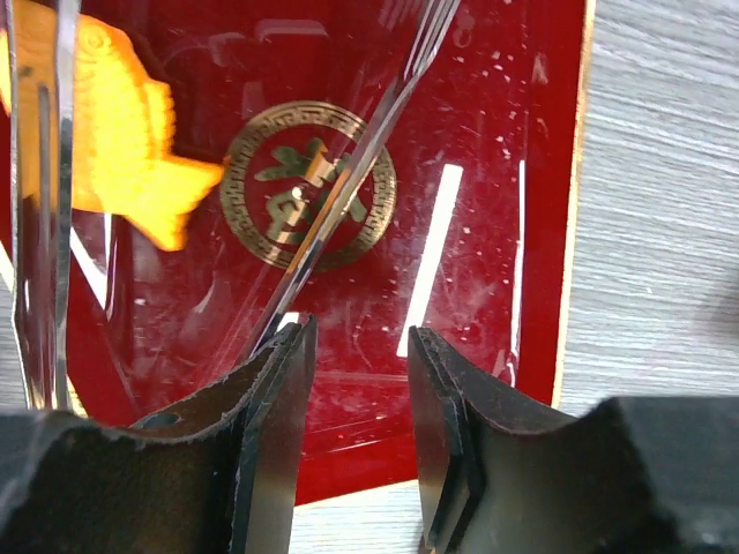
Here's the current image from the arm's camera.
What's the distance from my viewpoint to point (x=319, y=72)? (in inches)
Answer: Somewhere near 5.2 inches.
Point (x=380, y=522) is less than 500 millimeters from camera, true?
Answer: yes
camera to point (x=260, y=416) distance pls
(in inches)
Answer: Estimated at 3.1 inches.
